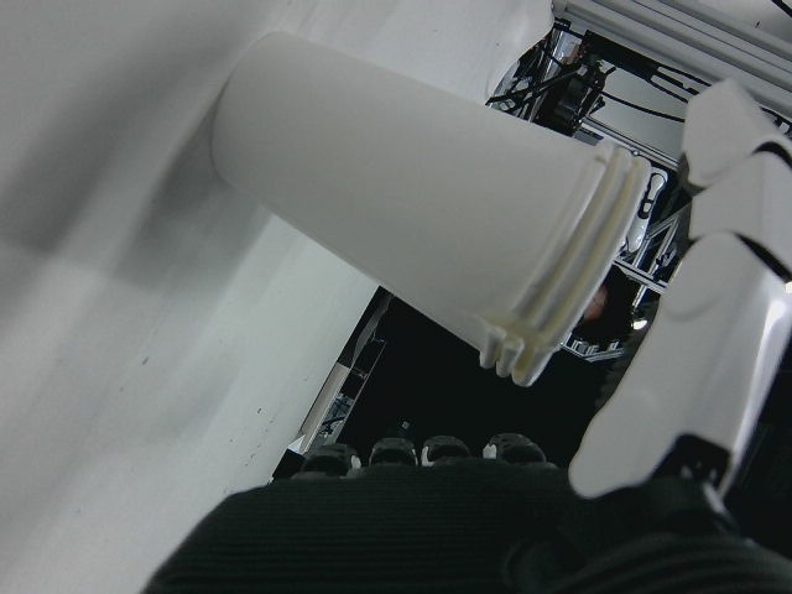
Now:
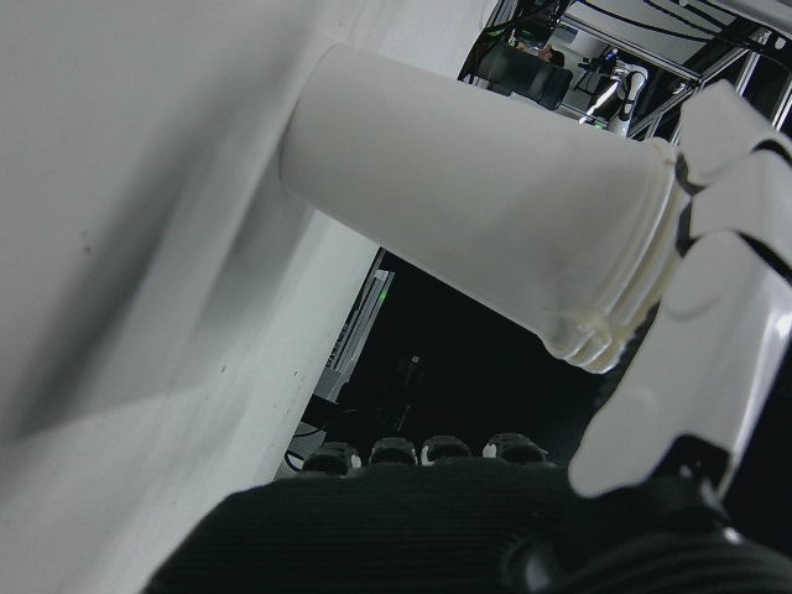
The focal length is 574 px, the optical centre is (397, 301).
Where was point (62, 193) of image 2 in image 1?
out of view
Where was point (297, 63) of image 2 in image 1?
[223, 38]
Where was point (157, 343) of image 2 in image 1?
[40, 290]
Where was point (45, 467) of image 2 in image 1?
out of view
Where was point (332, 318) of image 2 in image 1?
[309, 361]
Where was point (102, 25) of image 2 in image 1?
out of view
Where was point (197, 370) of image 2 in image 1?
[105, 348]
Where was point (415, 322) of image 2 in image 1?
[408, 386]
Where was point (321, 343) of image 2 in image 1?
[295, 386]
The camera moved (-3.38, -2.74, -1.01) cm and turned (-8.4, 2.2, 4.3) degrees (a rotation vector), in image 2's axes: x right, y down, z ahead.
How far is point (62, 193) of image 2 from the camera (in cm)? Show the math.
Match in image 1: out of view, so can't triangulate
Depth by eye ≈ 8.8 cm
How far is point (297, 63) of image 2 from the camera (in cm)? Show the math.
Match in image 1: (223, 38)
Lens distortion: small
With the camera's turn undone = (223, 38) rotated by (8.4, -2.2, -4.3) degrees = (158, -60)
Shift in x = 158 − 297 = -139 px
Pixels from centre = 158 − 397 = -239 px
Depth = (focal length × move right − pixels from centre × move ahead) / shift = (574 × (-3.38) − (-239) × (-1.01)) / (-139) = (-1940.12 − 241.39) / (-139) = -2181.51 / (-139) = 15.7 cm
